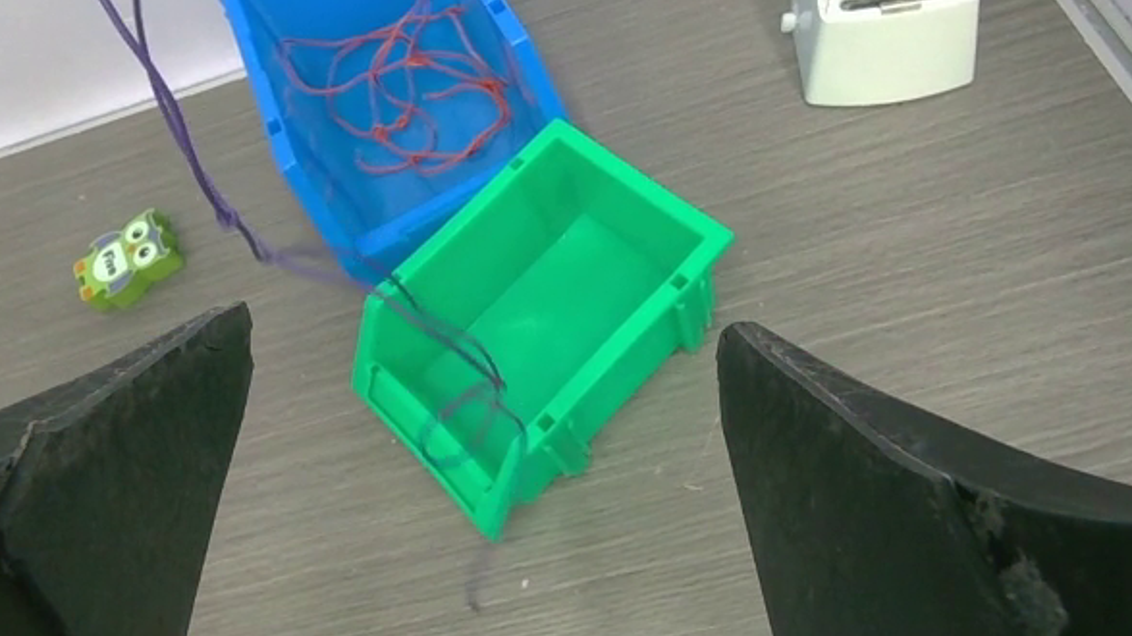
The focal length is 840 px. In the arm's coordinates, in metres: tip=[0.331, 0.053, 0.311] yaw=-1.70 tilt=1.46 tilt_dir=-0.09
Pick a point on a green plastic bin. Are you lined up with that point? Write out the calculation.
Green plastic bin: at (567, 263)
Spot straight below the gripper: (682, 607)
Offset right in the image: about -0.045 m
Offset up in the image: about 0.189 m
Image right, in the arm's axes = (cos(yaw), sin(yaw)) = (cos(-1.70), sin(-1.70)) = (-0.129, -0.992)
Image up, in the arm's axes = (-sin(yaw), cos(yaw)) = (0.992, -0.129)
Move = offset right * image right + offset up * image up = -0.045 * (-0.129, -0.992) + 0.189 * (0.992, -0.129) = (0.193, 0.020) m
Target = tip + move = (0.331, 0.053) + (0.193, 0.020) = (0.524, 0.073) m
Length of the move = sqrt(0.193^2 + 0.020^2) = 0.194 m
Lined up (within 0.02 m)? 0.194 >= 0.02, so no
